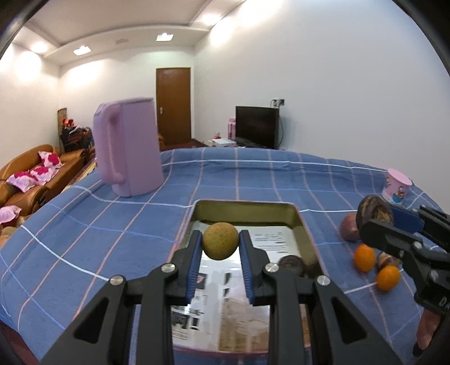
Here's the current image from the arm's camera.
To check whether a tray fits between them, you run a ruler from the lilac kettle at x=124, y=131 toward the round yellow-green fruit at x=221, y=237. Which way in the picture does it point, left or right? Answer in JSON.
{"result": "right"}
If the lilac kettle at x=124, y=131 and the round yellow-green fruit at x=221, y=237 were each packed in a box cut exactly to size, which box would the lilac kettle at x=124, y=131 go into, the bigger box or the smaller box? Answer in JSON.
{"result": "the bigger box"}
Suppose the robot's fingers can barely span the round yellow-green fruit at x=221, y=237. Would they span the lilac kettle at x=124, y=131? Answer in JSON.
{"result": "no"}
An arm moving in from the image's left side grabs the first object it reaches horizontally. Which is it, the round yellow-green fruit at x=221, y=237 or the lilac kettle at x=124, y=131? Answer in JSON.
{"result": "the lilac kettle"}
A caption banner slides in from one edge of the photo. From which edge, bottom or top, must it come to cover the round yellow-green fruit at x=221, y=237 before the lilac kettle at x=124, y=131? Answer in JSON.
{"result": "bottom"}
